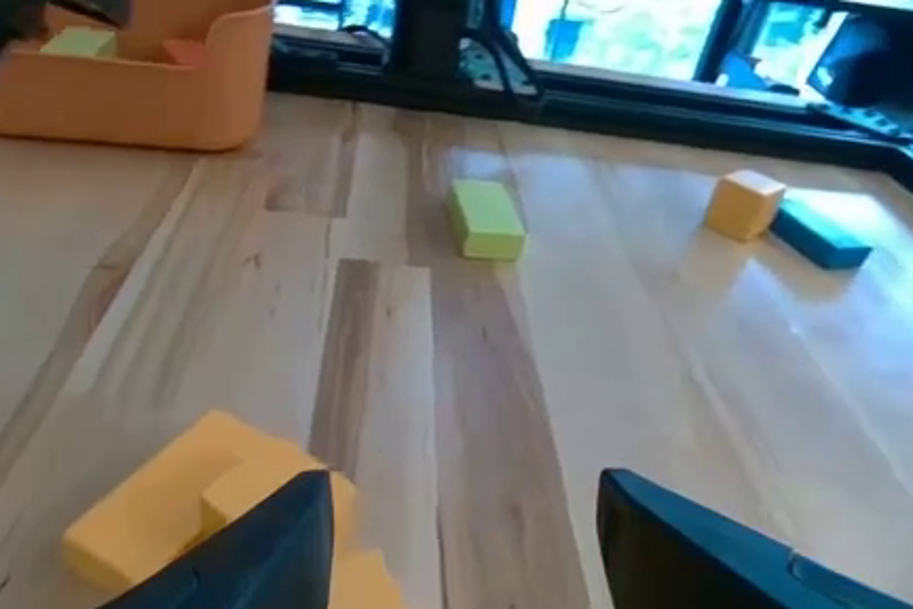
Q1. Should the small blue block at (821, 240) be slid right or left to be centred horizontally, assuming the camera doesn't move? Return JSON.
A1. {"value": "left"}

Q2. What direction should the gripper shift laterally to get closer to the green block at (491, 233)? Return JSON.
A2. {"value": "right"}

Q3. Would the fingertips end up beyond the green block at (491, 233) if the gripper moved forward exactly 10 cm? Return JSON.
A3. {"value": false}

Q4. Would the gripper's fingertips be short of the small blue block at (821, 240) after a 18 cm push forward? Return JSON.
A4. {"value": true}

